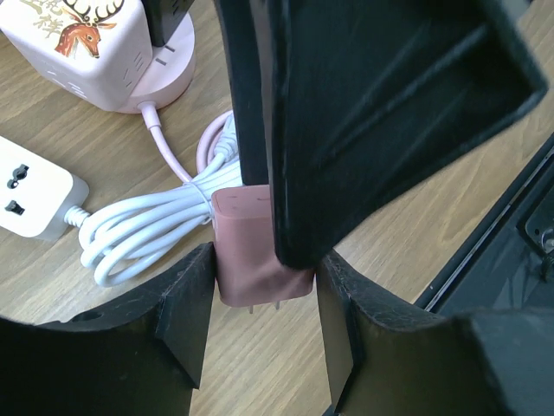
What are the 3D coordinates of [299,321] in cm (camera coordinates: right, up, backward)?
(1.6, -8.7, -27.1)

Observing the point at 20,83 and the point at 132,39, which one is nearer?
the point at 132,39

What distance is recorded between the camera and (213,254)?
13.9cm

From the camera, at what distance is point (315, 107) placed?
0.253ft

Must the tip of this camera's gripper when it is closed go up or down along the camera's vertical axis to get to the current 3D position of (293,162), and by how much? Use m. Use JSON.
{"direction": "up", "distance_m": 0.029}

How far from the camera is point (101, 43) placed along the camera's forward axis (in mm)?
178

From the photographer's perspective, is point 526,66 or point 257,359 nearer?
point 526,66

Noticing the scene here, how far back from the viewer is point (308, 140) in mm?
81

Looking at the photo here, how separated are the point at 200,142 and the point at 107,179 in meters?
0.074

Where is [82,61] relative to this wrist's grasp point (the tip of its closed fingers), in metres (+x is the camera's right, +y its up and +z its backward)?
(-0.097, 0.095, -0.026)

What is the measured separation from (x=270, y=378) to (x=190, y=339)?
18.2cm

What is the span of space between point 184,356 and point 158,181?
0.187 meters

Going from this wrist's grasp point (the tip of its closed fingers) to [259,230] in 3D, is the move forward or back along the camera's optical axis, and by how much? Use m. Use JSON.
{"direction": "back", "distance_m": 0.028}

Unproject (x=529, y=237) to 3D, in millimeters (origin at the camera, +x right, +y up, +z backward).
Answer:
(247, -24, -331)

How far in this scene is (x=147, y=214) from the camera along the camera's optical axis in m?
0.196

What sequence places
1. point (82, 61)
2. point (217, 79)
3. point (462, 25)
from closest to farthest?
point (462, 25)
point (82, 61)
point (217, 79)

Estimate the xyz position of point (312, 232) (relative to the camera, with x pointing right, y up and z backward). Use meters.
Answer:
(0.009, -0.006, -0.096)

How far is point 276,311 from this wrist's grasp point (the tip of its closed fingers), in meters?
0.135

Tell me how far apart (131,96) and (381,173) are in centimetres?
20.7

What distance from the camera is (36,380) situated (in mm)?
44

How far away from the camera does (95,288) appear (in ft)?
0.787

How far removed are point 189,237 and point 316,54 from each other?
0.691 feet

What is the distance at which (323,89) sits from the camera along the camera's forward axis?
2.96 inches

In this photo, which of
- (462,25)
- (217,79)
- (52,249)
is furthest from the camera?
(217,79)

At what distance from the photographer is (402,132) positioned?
0.083m

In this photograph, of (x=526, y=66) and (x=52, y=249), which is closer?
(x=526, y=66)

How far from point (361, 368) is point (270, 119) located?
59 millimetres
